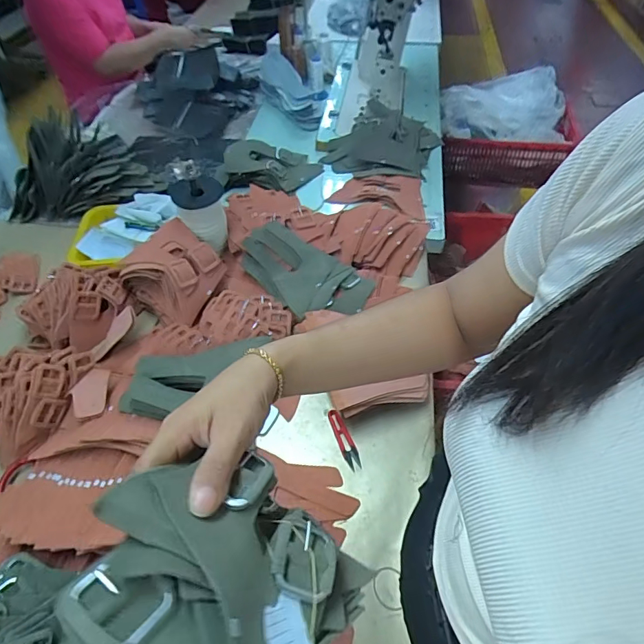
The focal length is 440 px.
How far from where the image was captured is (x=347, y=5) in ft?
5.552

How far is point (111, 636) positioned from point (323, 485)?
47.4cm

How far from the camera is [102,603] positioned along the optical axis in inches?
8.61

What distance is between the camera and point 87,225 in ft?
3.274

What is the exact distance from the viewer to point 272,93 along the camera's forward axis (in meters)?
1.293

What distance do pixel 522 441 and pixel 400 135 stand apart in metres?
1.022

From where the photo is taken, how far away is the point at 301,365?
0.352 m

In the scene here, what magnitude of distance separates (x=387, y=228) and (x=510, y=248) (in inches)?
24.64

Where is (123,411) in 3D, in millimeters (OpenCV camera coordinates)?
(-308, 139, 688)

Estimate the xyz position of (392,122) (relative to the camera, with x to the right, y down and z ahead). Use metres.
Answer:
(0.173, -0.490, 1.092)

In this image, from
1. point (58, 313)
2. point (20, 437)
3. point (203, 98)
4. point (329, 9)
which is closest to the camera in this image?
point (20, 437)

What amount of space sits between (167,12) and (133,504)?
2437 millimetres

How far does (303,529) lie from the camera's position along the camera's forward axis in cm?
30.7

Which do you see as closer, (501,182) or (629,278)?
(629,278)

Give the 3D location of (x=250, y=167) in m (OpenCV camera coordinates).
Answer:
(-0.166, -0.358, 1.028)

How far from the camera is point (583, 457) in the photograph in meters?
0.205

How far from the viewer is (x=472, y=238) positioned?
1330 mm

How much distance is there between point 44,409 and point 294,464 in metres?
0.390

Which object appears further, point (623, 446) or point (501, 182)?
point (501, 182)

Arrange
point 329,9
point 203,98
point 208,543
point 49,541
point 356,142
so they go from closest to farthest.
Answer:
point 208,543 → point 49,541 → point 356,142 → point 203,98 → point 329,9

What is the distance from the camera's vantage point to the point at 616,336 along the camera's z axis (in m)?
0.190

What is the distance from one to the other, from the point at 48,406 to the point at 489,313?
2.131ft
